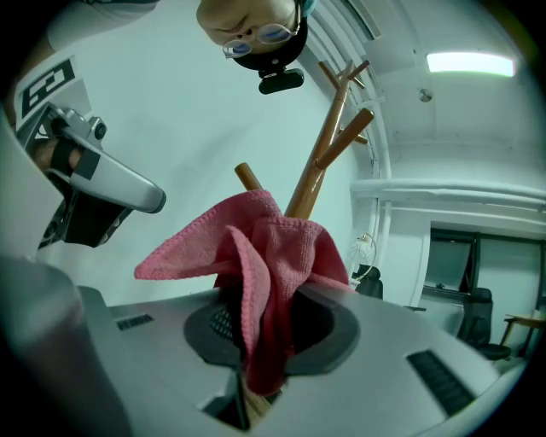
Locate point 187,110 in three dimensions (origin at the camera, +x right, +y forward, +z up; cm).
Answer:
(-37.4, 40.2, 47.1)

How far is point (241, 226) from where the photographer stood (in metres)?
0.10

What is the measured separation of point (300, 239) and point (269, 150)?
2.476 feet

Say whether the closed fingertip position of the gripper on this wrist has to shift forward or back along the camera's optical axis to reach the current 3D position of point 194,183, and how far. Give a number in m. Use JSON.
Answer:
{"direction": "forward", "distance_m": 0.375}

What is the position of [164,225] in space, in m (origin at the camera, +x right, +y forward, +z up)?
(-0.425, 0.416, -0.029)

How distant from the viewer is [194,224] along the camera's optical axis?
0.09m

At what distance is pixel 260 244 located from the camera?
95 millimetres

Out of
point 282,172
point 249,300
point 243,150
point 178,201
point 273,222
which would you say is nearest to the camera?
point 249,300

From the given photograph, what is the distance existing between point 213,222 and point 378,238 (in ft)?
7.67

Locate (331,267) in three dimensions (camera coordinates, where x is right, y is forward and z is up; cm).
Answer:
(4.7, 9.5, -4.0)

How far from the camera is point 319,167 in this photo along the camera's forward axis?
0.492 feet

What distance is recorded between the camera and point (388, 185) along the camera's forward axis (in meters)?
1.41

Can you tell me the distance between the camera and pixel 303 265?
0.283ft

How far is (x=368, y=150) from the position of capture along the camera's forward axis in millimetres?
1761

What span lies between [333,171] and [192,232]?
1594 millimetres

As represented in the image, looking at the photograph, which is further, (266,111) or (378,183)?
(378,183)

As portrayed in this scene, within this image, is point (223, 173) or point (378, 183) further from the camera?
point (378, 183)

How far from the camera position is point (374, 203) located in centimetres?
174.9

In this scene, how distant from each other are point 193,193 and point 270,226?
52.4cm

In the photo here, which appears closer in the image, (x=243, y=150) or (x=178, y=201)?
(x=178, y=201)

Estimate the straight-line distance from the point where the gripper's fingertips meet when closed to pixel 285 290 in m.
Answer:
0.03

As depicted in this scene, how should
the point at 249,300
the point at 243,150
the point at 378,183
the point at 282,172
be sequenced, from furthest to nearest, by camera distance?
the point at 378,183, the point at 282,172, the point at 243,150, the point at 249,300

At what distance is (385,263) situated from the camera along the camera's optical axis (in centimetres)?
152.5

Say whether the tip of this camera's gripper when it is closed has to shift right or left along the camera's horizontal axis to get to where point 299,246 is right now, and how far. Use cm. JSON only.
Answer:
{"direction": "right", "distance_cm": 2.6}

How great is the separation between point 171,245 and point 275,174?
0.75 m

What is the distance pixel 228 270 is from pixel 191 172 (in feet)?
1.77

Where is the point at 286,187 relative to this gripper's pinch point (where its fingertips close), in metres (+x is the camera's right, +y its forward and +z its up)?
(0.095, 0.730, 0.258)
